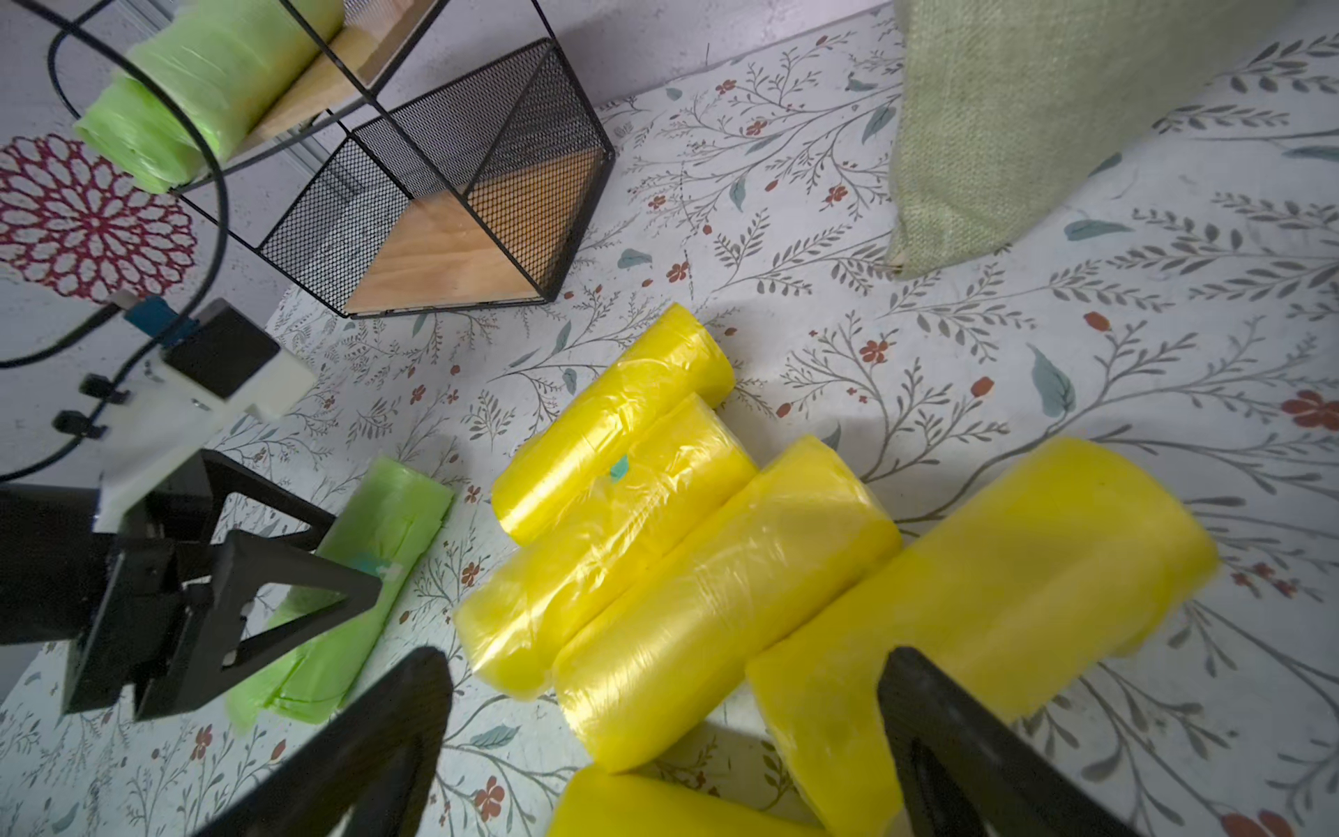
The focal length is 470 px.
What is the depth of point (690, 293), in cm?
31.1
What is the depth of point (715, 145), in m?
0.376
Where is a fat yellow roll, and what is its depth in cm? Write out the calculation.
Pixel: (1000, 580)
Opposite edges: (788, 768), (1165, 489)
Apparent span = sqrt((1165 - 788)**2 + (768 - 489)**2) = 469 px
Physical span ~ 13.0 cm
Distance = focal length * physical span / apparent span = 470 * 13.0 / 469 = 13.0 cm
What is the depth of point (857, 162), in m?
0.301
